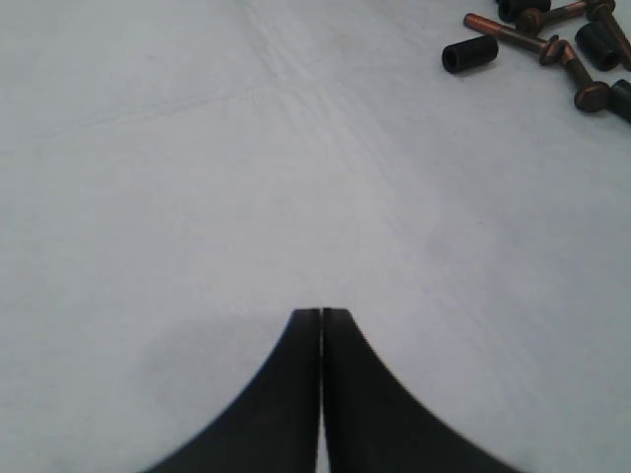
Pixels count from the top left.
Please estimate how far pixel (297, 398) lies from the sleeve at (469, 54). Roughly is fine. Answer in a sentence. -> A string stretched from pixel (297, 398) to the sleeve at (469, 54) would measure 31 cm.
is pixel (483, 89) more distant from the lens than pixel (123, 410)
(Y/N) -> Y.
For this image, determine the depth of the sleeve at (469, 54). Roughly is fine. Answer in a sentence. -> The image puts the sleeve at (469, 54) at a depth of 33 cm.
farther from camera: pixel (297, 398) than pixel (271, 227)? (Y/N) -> N.
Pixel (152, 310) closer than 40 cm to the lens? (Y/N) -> Y.
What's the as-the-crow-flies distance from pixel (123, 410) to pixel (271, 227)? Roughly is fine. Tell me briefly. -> The 3D distance between pixel (123, 410) and pixel (271, 227) comes to 10 cm.
